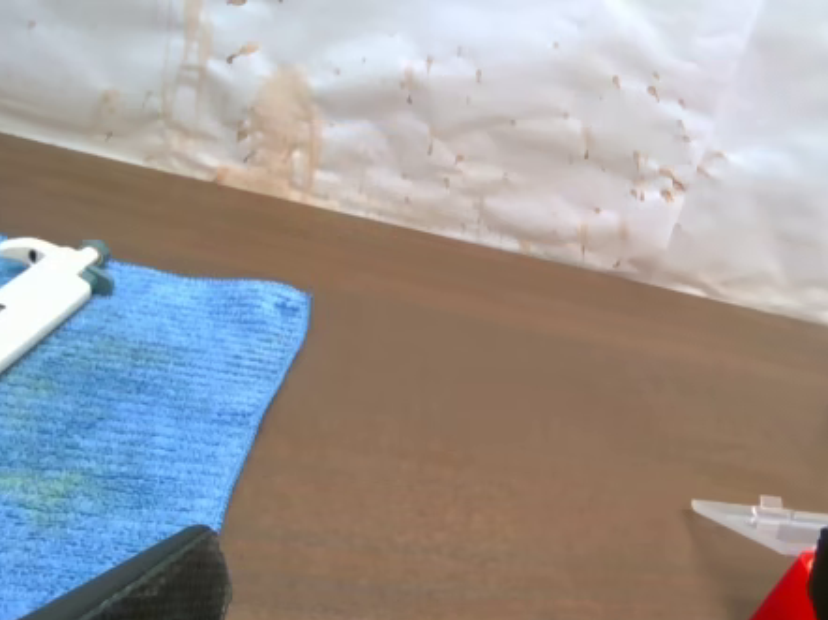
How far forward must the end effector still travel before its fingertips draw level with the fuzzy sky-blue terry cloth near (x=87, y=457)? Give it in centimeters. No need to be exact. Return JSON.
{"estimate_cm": 14}
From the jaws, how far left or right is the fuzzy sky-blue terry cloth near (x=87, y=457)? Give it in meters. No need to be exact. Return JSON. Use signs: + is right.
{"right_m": -0.20}
